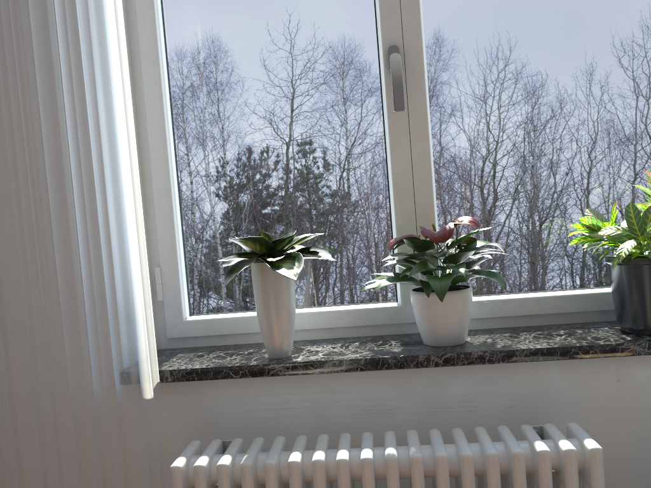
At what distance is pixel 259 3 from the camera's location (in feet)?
5.15

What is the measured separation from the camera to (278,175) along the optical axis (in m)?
1.59

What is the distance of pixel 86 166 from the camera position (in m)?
1.30

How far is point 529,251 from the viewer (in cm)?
154

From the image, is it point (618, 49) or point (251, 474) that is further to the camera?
point (618, 49)

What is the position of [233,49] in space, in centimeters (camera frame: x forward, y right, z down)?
(158, -26, -57)

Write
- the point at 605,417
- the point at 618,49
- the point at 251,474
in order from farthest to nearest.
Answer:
the point at 618,49 → the point at 605,417 → the point at 251,474

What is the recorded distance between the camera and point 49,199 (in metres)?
1.32

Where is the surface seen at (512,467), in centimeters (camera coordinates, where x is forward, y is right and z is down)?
(110, 37, 42)

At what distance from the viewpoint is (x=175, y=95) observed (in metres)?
1.60

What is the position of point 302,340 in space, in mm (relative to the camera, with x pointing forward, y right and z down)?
(1577, -63, 242)

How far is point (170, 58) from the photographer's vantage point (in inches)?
63.0

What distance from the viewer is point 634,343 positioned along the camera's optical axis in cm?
125

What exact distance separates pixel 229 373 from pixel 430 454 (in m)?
0.49

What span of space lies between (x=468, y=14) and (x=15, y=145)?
3.91ft

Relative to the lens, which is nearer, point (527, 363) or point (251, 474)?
point (251, 474)

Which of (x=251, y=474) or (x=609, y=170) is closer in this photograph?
(x=251, y=474)

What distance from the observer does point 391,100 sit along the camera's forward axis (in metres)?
1.51

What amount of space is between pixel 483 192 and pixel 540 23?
1.55ft

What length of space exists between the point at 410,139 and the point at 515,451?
826mm

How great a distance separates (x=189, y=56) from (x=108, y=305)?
749 mm

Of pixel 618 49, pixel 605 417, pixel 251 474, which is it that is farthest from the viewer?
pixel 618 49

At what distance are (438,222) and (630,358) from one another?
573 millimetres
